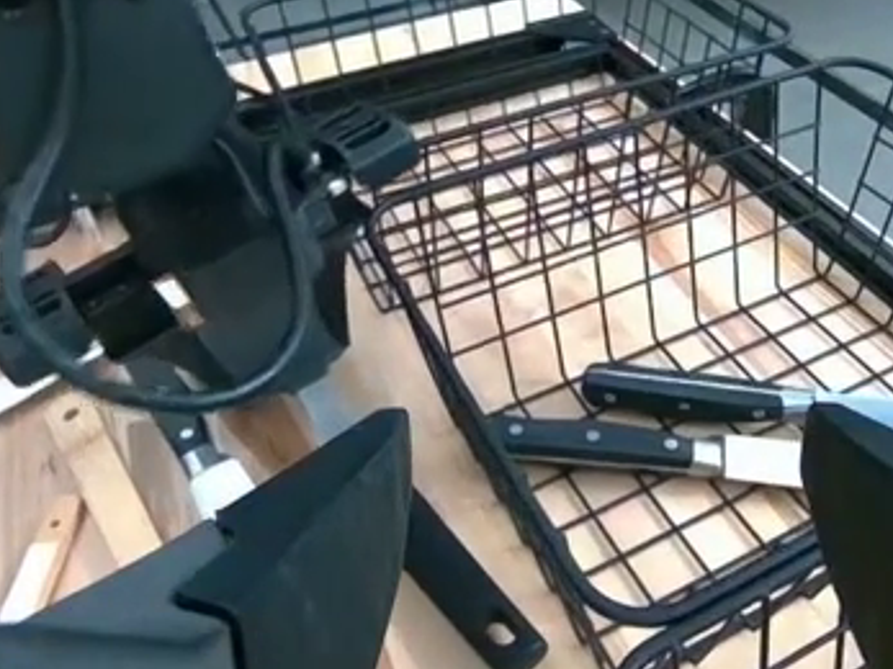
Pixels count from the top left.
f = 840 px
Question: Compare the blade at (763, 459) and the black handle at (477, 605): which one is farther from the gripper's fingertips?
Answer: the blade

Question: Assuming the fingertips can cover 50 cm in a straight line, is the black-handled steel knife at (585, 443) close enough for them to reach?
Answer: yep

